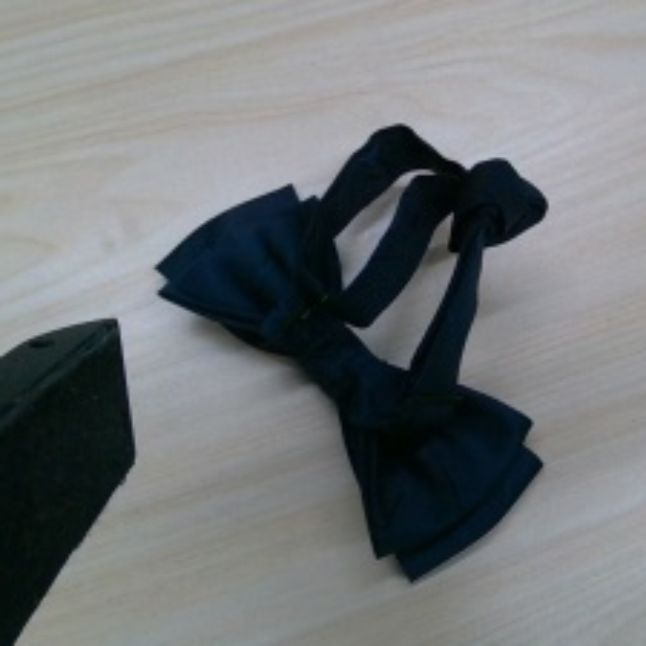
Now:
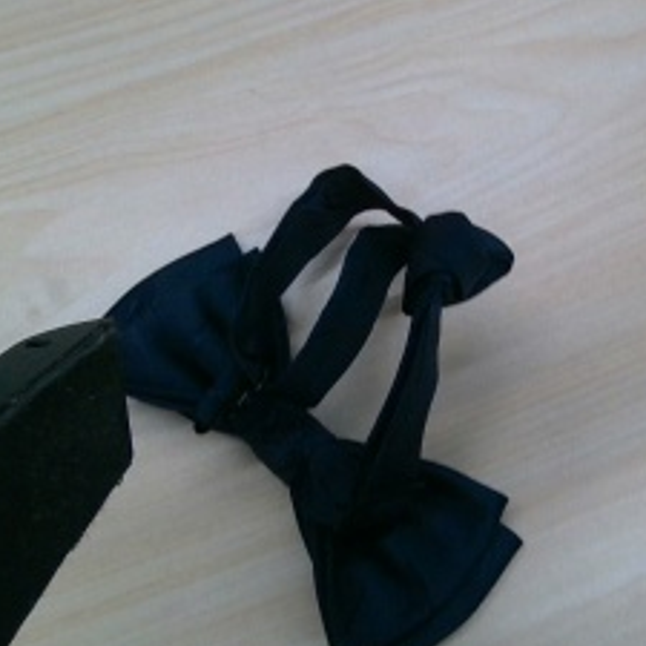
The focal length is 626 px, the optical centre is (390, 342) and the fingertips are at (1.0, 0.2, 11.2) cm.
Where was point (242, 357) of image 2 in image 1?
[302, 286]
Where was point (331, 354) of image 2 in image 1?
[382, 285]
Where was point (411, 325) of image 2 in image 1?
[457, 260]
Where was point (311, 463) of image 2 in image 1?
[361, 376]
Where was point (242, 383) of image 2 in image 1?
[301, 308]
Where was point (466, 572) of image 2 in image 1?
[493, 484]
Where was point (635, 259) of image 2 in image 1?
out of view
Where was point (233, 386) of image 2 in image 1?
[293, 309]
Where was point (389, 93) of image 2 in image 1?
[434, 73]
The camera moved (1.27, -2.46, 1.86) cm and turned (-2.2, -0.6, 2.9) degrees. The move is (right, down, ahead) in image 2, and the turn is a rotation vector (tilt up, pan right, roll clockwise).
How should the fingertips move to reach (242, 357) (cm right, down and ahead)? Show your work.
In image 1: (302, 286)
Lens distortion: small
With the camera's turn undone = (302, 286) rotated by (2.2, 0.6, -2.9) degrees = (305, 266)
Disparity in y = 266 - 357 = -91 px
Pixels from centre = 266 - 342 = -76 px
Depth = (focal length * move down - pixels from centre * move ahead) / disparity = (626 * (-2.46) - (-76) * 1.86) / (-91) = (-1539.96 - (-141.36)) / (-91) = -1398.6 / (-91) = 15.4 cm
Right of the camera = (x - centre x) * depth / focal length = (242 - 390) * 15.4 / 626 = -3.6 cm
Down from the camera = (y - centre y) * depth / focal length = (357 - 342) * 15.4 / 626 = 0.4 cm
Offset = (right, down, depth) - fingertips = (-3.6, 0.4, 15.4) - (1.0, 0.2, 11.2) = (-4.6, 0.2, 4.2) cm
Would closing now pinch that exact spot? no
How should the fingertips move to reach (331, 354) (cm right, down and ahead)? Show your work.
In image 1: (382, 285)
Lens distortion: small
With the camera's turn undone = (382, 285) rotated by (2.2, 0.6, -2.9) degrees = (385, 261)
Disparity in y = 261 - 354 = -93 px
Pixels from centre = 261 - 342 = -81 px
Depth = (focal length * move down - pixels from centre * move ahead) / disparity = (626 * (-2.46) - (-81) * 1.86) / (-93) = (-1539.96 - (-150.66)) / (-93) = -1389.3 / (-93) = 14.9 cm
Right of the camera = (x - centre x) * depth / focal length = (331 - 390) * 14.9 / 626 = -1.4 cm
Down from the camera = (y - centre y) * depth / focal length = (354 - 342) * 14.9 / 626 = 0.3 cm
Offset = (right, down, depth) - fingertips = (-1.4, 0.3, 14.9) - (1.0, 0.2, 11.2) = (-2.4, 0.1, 3.7) cm
Would closing now pinch that exact spot? no
